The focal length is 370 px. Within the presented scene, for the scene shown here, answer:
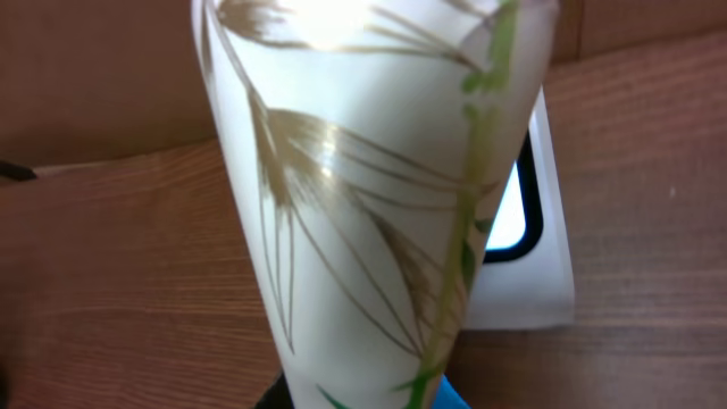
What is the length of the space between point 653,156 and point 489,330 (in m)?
0.127

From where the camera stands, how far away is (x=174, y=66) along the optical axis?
0.277 meters

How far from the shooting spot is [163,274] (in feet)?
1.051

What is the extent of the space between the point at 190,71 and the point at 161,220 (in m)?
0.147

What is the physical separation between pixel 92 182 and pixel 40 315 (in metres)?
0.149

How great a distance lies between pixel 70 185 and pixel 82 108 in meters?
0.147

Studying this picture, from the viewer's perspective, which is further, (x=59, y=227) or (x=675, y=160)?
(x=59, y=227)

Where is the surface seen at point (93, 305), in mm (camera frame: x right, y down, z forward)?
(-253, 97, 346)

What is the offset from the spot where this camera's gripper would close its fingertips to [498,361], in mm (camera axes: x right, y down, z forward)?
(72, 48, 96)

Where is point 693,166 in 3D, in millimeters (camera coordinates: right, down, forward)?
(169, -19, 185)

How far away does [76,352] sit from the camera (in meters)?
0.333

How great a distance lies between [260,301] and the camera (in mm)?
268

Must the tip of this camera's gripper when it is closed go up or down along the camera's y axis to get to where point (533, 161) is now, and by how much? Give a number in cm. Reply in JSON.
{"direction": "up", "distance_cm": 5.1}

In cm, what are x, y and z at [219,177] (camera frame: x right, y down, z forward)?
(-12.7, -2.3, 33.3)

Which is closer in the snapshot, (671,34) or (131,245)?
(671,34)

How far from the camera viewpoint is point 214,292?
0.946ft

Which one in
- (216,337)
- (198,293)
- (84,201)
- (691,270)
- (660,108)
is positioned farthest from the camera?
(84,201)

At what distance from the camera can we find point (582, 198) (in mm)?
201

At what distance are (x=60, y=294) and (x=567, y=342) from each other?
45.4 cm

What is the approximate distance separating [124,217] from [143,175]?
0.155 ft

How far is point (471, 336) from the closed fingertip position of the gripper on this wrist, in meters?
0.127

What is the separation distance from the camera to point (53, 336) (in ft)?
1.164

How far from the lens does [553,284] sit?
0.140 metres

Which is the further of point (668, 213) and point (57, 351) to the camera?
point (57, 351)

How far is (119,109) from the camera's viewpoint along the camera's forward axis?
342 mm

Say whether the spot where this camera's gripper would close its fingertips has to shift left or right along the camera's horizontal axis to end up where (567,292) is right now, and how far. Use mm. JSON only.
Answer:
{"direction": "right", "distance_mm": 80}

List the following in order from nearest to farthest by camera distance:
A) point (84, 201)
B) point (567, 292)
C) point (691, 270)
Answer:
point (567, 292), point (691, 270), point (84, 201)
